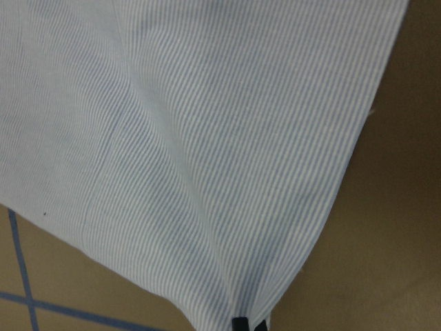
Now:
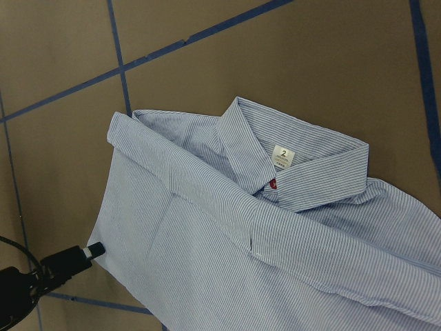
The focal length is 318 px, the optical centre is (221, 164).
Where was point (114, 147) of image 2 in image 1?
out of view
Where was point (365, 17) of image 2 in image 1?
out of view
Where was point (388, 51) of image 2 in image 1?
out of view
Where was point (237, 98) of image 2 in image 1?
out of view
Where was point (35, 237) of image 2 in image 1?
out of view
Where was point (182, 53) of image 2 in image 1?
out of view
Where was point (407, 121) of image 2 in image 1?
out of view
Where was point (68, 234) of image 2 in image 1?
out of view
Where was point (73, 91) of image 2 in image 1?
out of view
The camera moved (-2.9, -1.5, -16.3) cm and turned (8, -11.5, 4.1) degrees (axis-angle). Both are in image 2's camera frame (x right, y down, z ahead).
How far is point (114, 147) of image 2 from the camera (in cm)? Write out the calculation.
Same point in image 1: out of view, so can't triangulate
Estimated depth ≈ 51.8 cm
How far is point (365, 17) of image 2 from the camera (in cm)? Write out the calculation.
Same point in image 1: out of view, so can't triangulate
Estimated depth ≈ 31.4 cm
